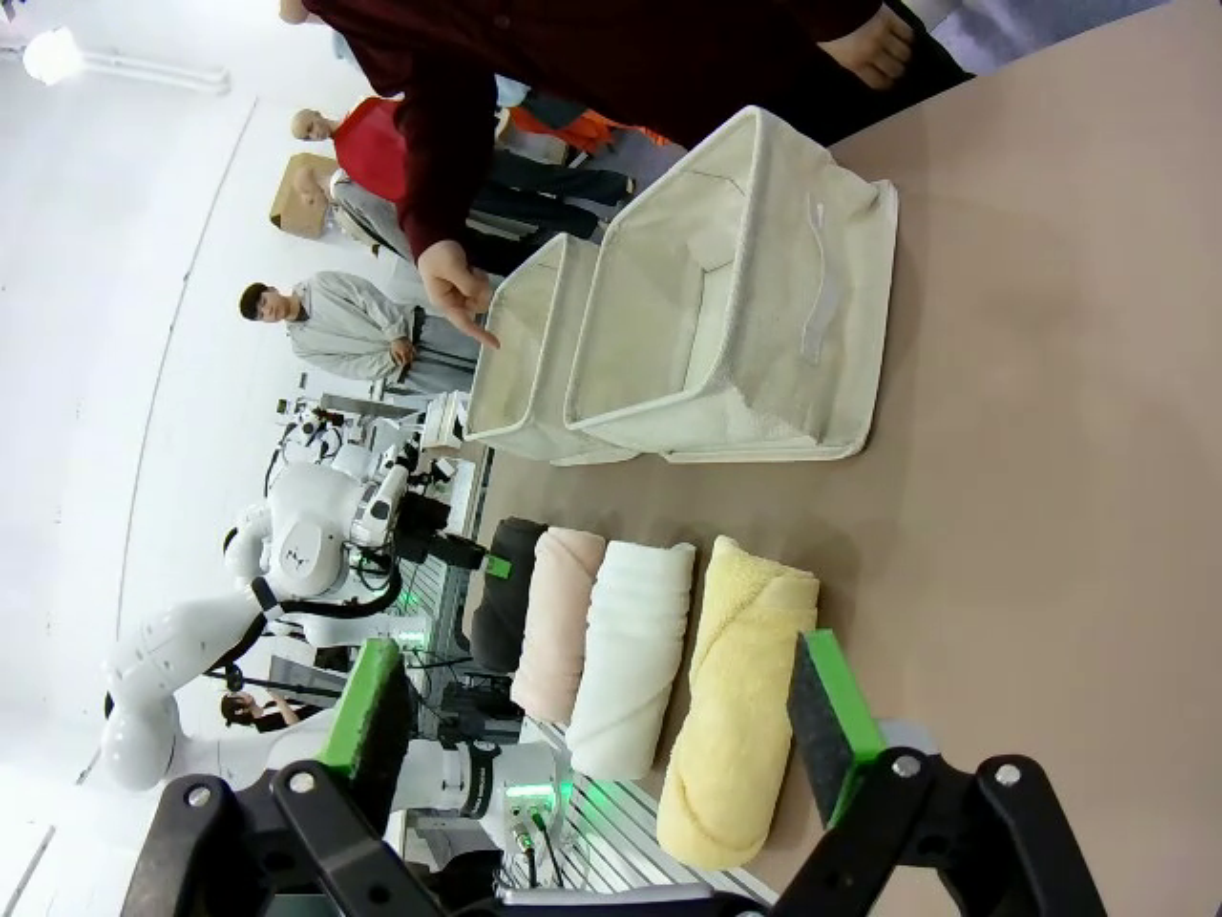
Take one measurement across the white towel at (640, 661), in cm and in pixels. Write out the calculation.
Physical size ≈ 7.9 cm
Endpoints: (587, 651), (677, 668)
Size in the image = √((677 − 587)² + (668 − 651)²) = 92 px
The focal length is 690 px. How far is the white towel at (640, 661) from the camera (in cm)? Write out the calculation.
Depth = focal length × physical size / size in the image = 690 × 7.9 / 92 = 59.2 cm
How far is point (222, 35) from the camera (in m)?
3.713
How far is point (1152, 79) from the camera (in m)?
0.270
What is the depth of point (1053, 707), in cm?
28.8
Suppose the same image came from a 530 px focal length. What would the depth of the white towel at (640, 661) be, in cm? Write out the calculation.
Depth = focal length × physical size / size in the image = 530 × 7.9 / 92 = 45.5 cm
